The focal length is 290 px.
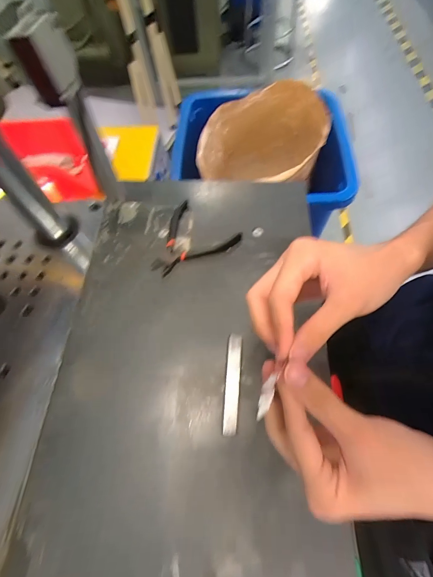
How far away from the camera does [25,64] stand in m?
0.229

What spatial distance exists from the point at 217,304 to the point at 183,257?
83mm

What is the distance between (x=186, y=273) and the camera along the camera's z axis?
1.211 feet

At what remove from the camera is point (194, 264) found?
0.377 m

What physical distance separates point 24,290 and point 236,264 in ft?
0.890

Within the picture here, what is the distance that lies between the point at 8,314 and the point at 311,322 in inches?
14.06

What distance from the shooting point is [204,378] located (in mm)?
311

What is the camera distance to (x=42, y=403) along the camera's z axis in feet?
1.000

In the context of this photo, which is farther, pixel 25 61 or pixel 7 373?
pixel 7 373

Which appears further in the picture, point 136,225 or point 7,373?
point 136,225

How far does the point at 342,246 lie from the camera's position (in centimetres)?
22.2

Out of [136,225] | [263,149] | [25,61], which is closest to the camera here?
[25,61]

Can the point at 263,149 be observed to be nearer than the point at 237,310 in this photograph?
No

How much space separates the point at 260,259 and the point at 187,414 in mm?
209

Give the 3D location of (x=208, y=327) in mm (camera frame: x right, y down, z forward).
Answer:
(-9, 45, 330)

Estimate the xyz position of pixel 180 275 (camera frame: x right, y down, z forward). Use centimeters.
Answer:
(-4.6, -1.6, 36.8)

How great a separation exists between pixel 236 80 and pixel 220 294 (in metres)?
2.342

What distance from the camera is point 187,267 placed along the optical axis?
374 mm

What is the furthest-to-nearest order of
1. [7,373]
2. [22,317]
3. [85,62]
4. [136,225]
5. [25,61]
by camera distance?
[85,62]
[136,225]
[22,317]
[7,373]
[25,61]

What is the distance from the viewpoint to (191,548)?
0.250m

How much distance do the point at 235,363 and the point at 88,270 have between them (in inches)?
8.71

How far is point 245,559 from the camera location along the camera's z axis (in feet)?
0.791

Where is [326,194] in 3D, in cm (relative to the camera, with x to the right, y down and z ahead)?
(25.0, -21.3, 64.6)
